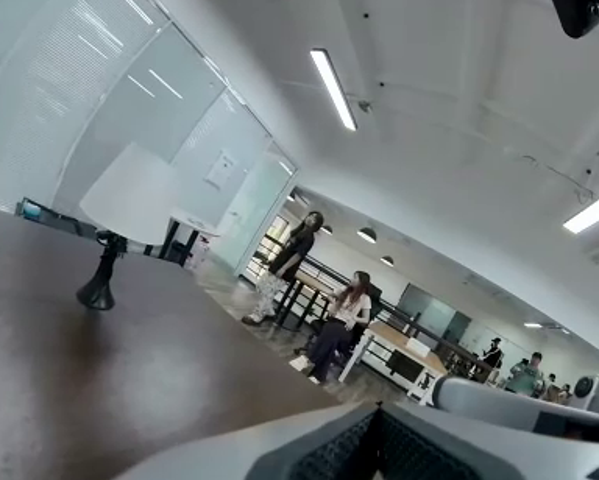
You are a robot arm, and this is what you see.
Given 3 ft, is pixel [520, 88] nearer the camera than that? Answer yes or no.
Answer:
No.
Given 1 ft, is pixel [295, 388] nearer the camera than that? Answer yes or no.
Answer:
No.
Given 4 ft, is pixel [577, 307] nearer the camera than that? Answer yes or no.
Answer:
No.
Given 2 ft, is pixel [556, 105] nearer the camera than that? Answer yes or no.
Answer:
No.
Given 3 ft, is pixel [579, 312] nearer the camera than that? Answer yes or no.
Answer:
No.
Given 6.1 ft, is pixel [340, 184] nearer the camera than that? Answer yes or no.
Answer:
No.
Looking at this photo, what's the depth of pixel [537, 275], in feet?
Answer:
7.6
